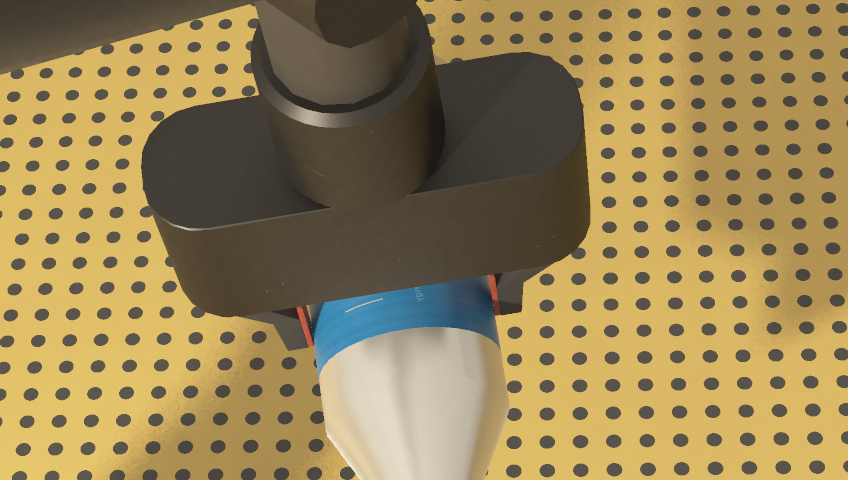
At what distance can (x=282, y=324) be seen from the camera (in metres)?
0.894

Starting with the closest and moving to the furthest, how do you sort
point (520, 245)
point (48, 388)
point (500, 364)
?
point (520, 245), point (500, 364), point (48, 388)

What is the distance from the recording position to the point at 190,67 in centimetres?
116.3

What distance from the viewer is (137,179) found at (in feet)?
3.697

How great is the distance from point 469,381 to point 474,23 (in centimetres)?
32.5

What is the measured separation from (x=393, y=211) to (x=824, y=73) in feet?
1.286

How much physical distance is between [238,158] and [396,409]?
118mm

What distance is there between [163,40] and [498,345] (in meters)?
0.333

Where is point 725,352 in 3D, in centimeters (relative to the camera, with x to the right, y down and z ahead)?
(12.3, 4.6, 105.3)

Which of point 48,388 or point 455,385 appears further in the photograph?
point 48,388

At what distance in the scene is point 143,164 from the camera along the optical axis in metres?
0.803

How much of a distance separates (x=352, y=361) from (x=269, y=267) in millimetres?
76

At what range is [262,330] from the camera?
107.5 cm

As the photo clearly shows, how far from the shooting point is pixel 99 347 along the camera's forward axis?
3.528ft

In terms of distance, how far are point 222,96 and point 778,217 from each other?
0.253 meters

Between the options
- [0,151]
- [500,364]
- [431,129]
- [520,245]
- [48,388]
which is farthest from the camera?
[0,151]

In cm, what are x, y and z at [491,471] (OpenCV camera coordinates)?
(2.7, 9.2, 102.7)

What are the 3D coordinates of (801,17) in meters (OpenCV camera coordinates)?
(0.169, -0.100, 1.156)

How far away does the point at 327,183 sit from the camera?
772mm

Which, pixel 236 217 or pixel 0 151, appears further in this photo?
pixel 0 151

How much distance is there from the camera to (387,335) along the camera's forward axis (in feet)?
2.884

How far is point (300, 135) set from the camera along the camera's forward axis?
2.462 feet
